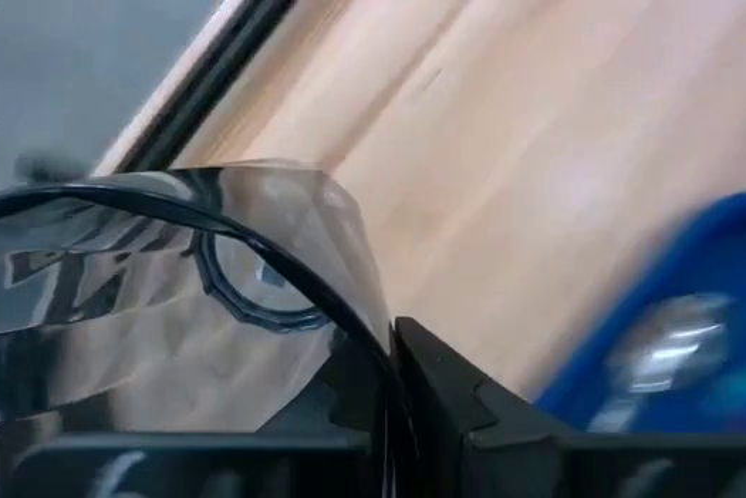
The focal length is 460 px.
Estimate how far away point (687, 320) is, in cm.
26.1
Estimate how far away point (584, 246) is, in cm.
27.3
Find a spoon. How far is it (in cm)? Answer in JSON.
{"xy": [672, 350], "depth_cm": 26.1}
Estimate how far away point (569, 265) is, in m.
0.274
